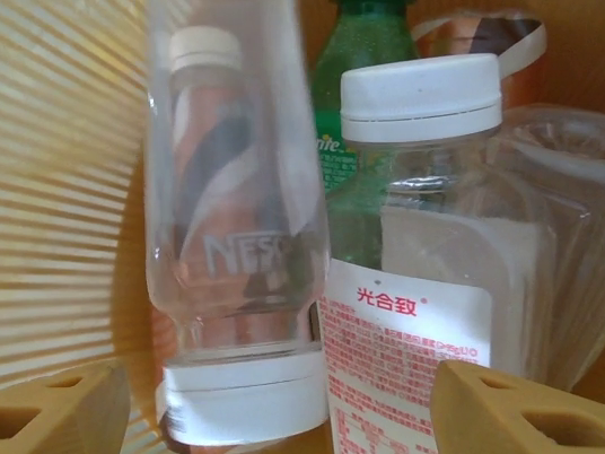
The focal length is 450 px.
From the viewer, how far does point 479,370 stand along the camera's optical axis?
86 mm

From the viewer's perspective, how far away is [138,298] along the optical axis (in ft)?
0.641

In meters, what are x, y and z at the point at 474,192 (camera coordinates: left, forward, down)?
(-0.042, 0.110, -0.008)

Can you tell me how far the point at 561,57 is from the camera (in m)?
0.199

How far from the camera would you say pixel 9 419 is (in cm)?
7.0

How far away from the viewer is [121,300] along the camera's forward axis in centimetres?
18.7

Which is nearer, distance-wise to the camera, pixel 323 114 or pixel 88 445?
pixel 88 445

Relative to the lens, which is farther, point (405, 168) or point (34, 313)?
point (34, 313)

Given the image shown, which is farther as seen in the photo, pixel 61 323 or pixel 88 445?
pixel 61 323

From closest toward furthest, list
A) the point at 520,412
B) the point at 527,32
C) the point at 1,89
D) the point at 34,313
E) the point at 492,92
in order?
1. the point at 520,412
2. the point at 492,92
3. the point at 1,89
4. the point at 34,313
5. the point at 527,32

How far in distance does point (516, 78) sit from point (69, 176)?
18.0 centimetres

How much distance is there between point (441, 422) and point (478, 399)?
1.9cm

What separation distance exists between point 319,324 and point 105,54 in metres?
0.124

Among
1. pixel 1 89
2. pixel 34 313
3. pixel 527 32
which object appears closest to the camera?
pixel 1 89

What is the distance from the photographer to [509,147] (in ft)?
0.454

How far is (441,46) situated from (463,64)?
0.321ft

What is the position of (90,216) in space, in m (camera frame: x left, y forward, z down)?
(0.084, 0.171, -0.004)

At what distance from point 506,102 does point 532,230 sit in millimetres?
91

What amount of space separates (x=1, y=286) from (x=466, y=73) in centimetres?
15.1

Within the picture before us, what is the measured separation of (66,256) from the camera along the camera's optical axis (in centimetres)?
16.3

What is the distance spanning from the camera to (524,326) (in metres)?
0.112

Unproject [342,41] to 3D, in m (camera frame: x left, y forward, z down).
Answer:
(-0.015, 0.168, -0.070)

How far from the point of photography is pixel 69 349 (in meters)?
0.164
